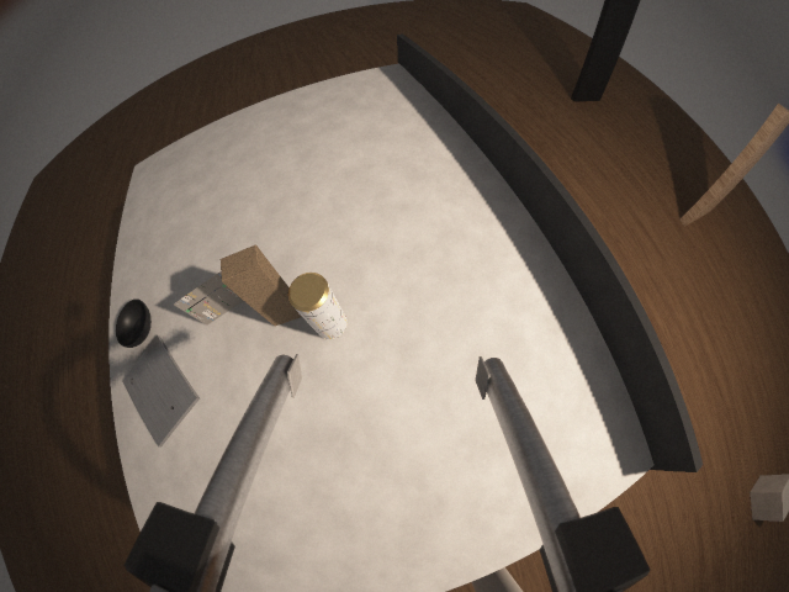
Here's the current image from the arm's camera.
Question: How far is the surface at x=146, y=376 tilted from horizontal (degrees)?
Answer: 0°.

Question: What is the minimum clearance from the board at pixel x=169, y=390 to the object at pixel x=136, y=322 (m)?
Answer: 0.014 m.

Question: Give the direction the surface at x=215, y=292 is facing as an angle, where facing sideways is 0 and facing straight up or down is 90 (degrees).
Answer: 0°.

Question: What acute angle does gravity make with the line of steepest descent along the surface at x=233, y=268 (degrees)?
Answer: 89°.

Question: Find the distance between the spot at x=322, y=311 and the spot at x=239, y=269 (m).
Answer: 0.114 m.

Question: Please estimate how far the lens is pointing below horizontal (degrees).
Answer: 67°.

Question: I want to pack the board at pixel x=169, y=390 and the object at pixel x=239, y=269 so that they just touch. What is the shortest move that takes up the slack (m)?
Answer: 0.191 m.

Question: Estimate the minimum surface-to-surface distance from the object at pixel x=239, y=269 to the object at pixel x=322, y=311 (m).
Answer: 0.024 m.

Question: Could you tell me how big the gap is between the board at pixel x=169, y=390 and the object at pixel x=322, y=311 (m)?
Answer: 0.246 m.

